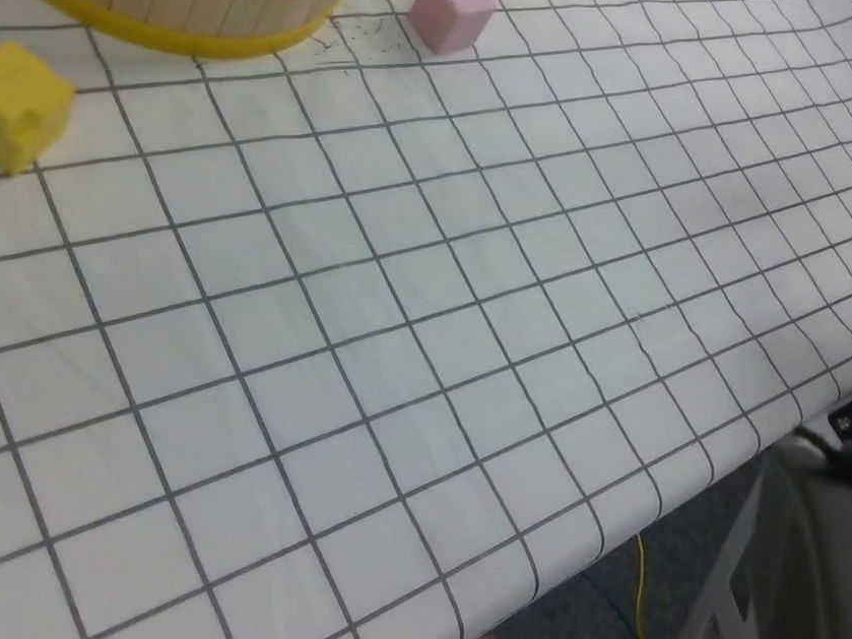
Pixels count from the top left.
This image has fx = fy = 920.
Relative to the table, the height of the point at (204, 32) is 21 millimeters.
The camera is 388 millimeters above the table.
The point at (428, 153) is 0 millimeters above the table.
